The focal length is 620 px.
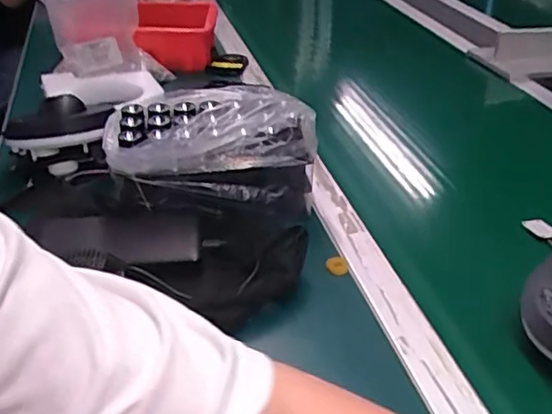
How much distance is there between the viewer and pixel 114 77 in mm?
917

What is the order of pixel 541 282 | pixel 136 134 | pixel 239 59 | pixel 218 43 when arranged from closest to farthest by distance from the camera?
1. pixel 541 282
2. pixel 136 134
3. pixel 239 59
4. pixel 218 43

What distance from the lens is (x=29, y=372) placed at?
23.7cm

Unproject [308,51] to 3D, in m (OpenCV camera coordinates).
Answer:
(0.132, -0.630, 2.513)

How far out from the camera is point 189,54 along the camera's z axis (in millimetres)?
1063

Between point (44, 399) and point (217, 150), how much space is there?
0.39m

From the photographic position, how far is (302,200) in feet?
2.15

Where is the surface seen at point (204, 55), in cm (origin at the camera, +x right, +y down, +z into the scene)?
(-12.1, -25.6, 105.3)

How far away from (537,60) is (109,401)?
104.0cm

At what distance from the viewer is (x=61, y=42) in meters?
0.94

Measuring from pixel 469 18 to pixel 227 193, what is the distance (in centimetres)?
97.5

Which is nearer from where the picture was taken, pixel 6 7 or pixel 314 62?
pixel 6 7

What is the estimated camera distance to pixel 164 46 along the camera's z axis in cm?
107.1

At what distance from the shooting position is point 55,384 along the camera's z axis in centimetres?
24.1

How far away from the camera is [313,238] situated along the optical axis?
0.62m

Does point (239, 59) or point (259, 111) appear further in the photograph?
point (239, 59)

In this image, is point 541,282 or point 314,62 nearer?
point 541,282

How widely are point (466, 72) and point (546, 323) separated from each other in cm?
86.3

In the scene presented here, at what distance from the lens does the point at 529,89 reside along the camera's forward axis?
104.8cm

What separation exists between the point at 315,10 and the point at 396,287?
6.075 ft

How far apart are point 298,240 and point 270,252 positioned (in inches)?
1.21

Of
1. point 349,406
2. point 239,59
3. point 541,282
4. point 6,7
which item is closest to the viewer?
point 349,406

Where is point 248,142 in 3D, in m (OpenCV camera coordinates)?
(-0.027, -0.064, 0.612)
